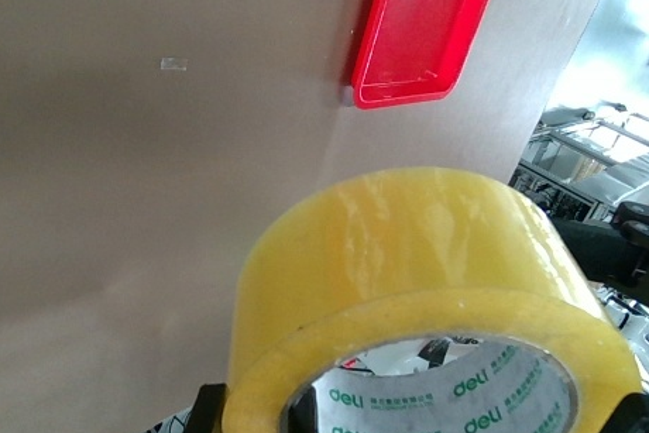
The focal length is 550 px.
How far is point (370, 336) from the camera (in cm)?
11.8
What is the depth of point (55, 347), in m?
0.685
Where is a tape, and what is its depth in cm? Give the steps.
Location: (415, 255)
Edges: (233, 336), (621, 338)
Apparent span = √((621 - 233)² + (338 - 336)²) = 388 px
Physical span ≈ 9.1 cm
Depth = focal length × physical span / apparent span = 550 × 9.1 / 388 = 12.9 cm
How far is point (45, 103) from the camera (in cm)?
51.6
